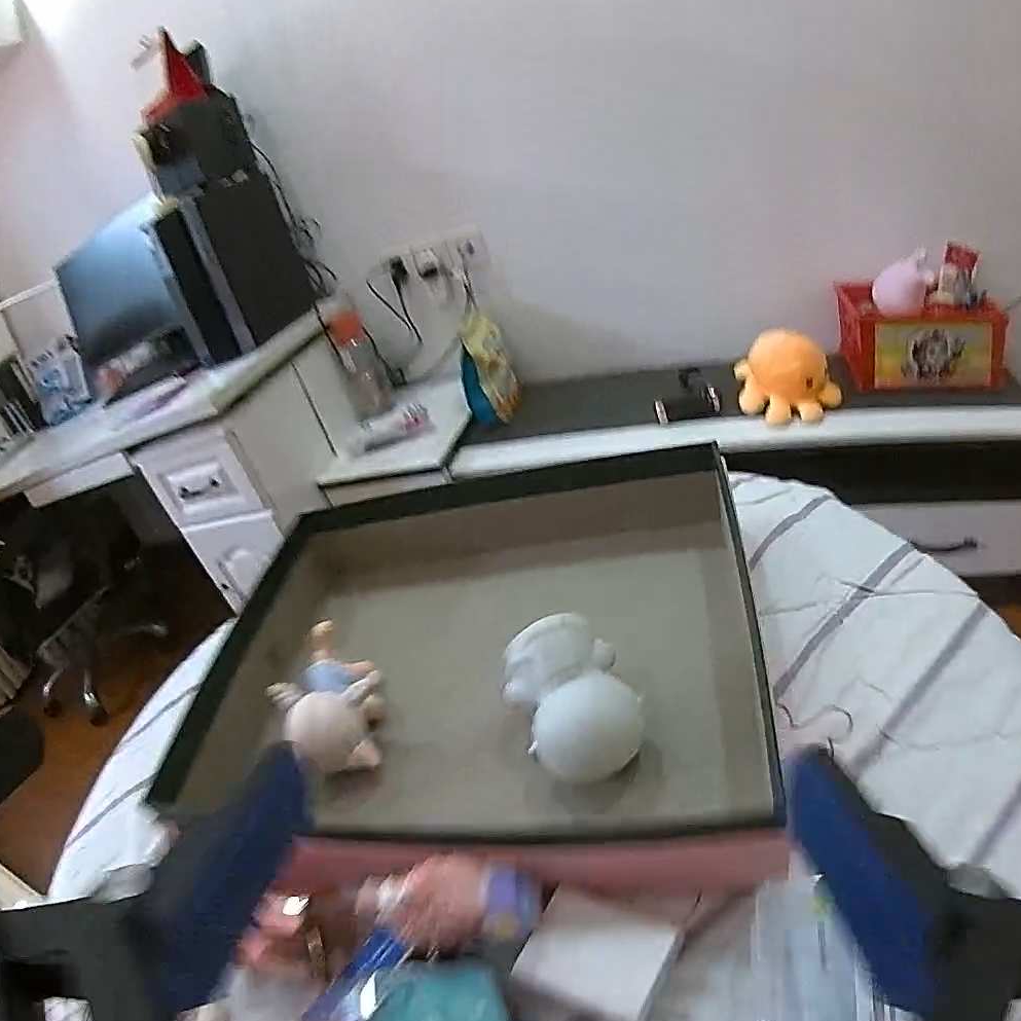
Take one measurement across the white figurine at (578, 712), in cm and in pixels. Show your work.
True size ≈ 7.1 cm
Opposite edges: (533, 623), (610, 775)
Size in the image = √((610 - 533)² + (775 - 623)²) = 170 px
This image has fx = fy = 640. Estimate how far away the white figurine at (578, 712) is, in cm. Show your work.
Depth = focal length × true size / size in the image = 640 × 7.1 / 170 = 26.7 cm
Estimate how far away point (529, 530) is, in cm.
40.0
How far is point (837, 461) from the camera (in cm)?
101.6
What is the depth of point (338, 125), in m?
1.087
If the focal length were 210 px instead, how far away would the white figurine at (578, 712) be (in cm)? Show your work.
Depth = focal length × true size / size in the image = 210 × 7.1 / 170 = 8.8 cm
